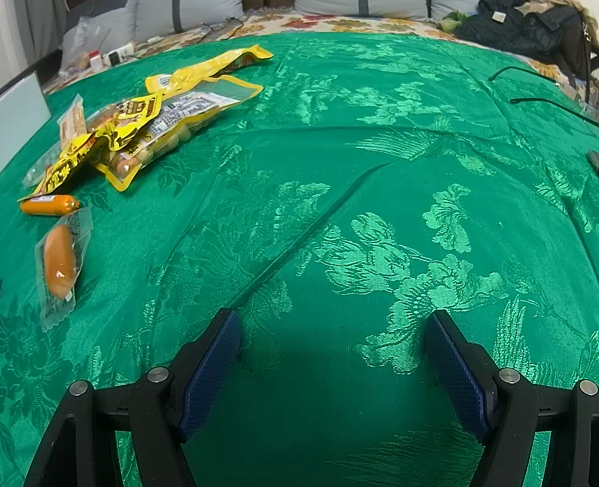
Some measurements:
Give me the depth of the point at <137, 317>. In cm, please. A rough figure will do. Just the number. 13
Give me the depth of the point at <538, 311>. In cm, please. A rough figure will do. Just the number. 11
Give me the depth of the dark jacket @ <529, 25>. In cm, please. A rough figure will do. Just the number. 65
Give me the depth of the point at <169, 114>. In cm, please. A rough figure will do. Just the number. 21
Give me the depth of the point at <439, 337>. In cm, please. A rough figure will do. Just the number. 10
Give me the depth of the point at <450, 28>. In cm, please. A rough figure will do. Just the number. 80
